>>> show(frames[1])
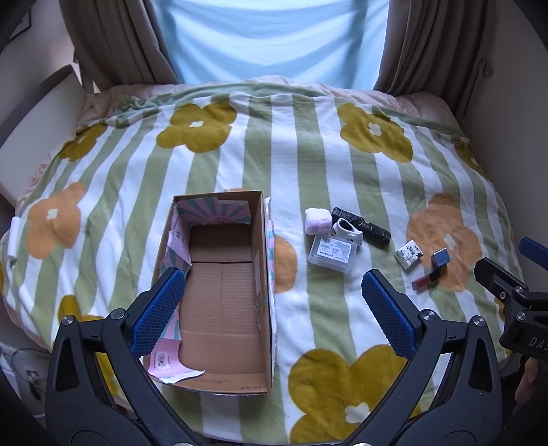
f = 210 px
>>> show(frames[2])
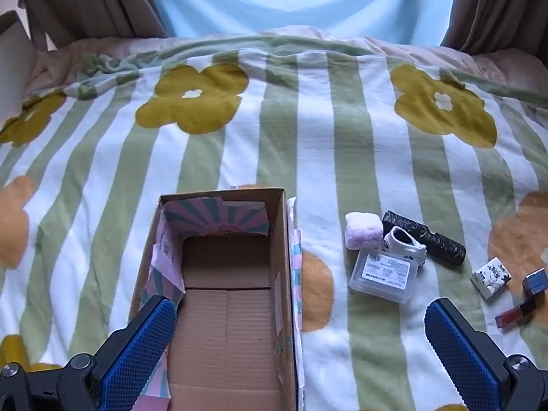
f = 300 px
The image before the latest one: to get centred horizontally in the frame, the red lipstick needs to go left.
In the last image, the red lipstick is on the right.
